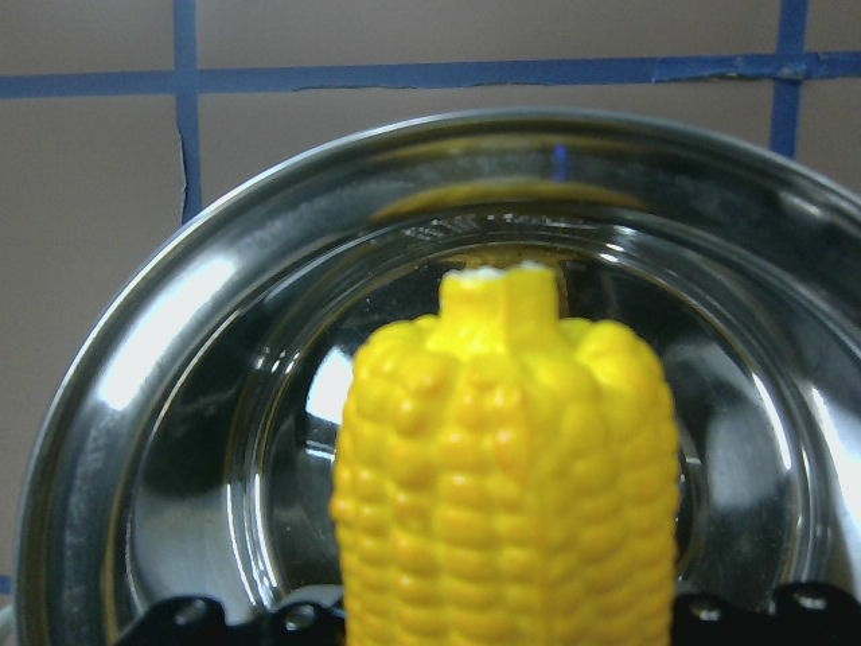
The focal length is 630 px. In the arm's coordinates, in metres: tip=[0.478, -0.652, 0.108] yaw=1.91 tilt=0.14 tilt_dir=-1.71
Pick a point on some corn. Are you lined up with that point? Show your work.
Corn: at (506, 497)
Spot straight below the gripper: (494, 449)
Gap right in the picture: about 0.008 m
Gap up in the picture: about 0.034 m, after correcting for the viewing angle (in raw pixels, the point is below the landing spot)
Picture right, in the arm's axes = (cos(yaw), sin(yaw)) = (cos(1.91), sin(1.91)) = (-0.333, 0.943)
Picture up, in the arm's axes = (-sin(yaw), cos(yaw)) = (-0.943, -0.333)
Move = gap right * picture right + gap up * picture up = 0.008 * (-0.333, 0.943) + 0.034 * (-0.943, -0.333) = (-0.035, -0.004) m
New position = tip + move = (0.478, -0.652) + (-0.035, -0.004) = (0.443, -0.656) m
Length of the move = sqrt((-0.035)^2 + (-0.004)^2) = 0.035 m
Lined up (within 0.02 m)? 0.035 >= 0.02, so no
